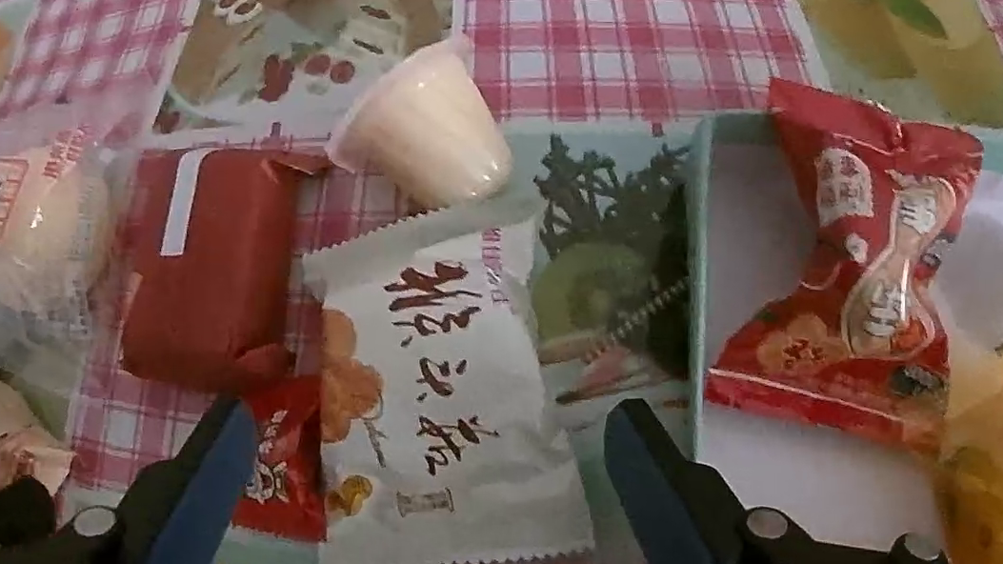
What's the depth of the red bag located at column 851, row 351 in this frame?
=> Approximately 10.5 cm
Ignore everything else; how wide is the white snack pouch located at column 449, row 458?
=> Approximately 5.1 cm
For this image, determine the depth of the white snack pouch located at column 449, row 458.
=> Approximately 12.6 cm
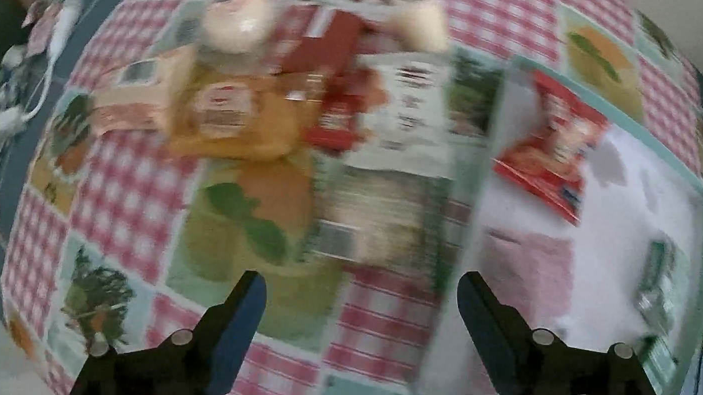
What's the depth of the barcode located at column 337, row 238 in this frame?
=> Approximately 16.1 cm
Ignore everything else; how wide is the barcode located at column 337, row 238?
=> Approximately 1.9 cm
For this image, determine the depth of the red packet located at column 542, row 164.
=> Approximately 16.5 cm
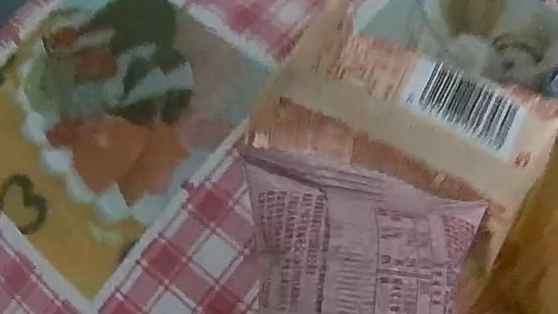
What's the depth of the barcode located at column 455, row 98 in this frame?
=> Approximately 13.9 cm
For this image, determine the depth of the pink snack packet located at column 358, row 255.
=> Approximately 10.0 cm
